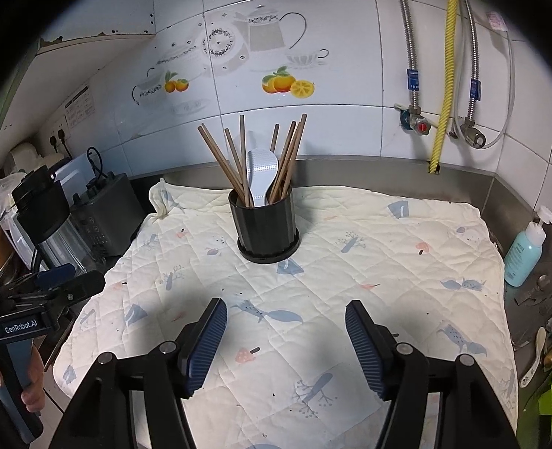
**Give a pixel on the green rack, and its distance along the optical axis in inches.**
Not in frame

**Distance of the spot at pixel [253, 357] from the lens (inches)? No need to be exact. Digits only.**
10

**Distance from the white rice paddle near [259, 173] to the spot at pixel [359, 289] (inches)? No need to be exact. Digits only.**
10

